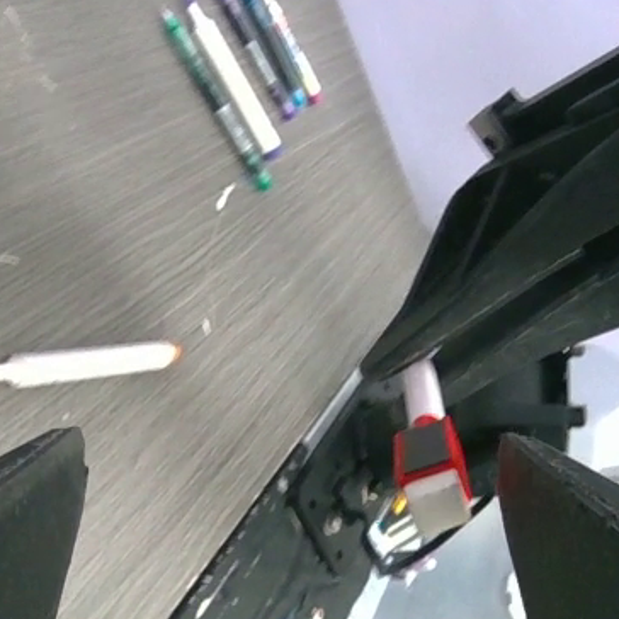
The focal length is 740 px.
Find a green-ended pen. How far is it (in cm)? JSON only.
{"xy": [179, 36], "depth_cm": 42.7}
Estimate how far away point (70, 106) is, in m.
0.354
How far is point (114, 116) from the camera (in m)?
0.378
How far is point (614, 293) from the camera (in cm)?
19.7
